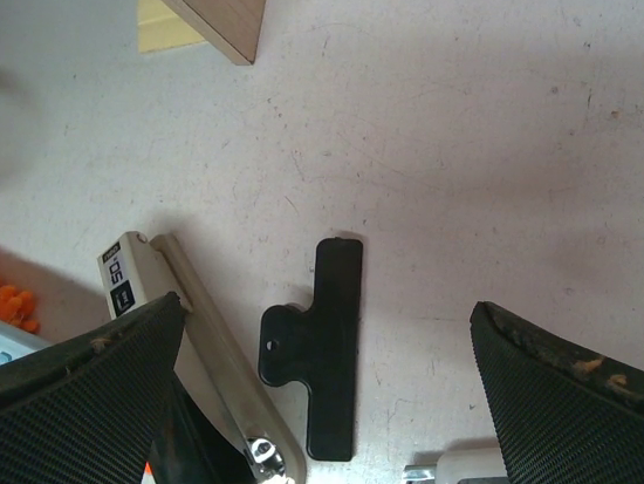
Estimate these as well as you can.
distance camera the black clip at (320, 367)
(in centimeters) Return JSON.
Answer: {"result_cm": 21.0}
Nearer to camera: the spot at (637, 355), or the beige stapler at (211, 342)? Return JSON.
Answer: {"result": "spot at (637, 355)"}
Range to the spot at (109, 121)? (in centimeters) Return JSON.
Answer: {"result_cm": 29.4}
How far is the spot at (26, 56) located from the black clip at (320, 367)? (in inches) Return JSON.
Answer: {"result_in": 12.0}
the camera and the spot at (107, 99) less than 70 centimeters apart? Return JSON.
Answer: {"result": true}
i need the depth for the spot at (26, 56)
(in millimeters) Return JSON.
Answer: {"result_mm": 333}
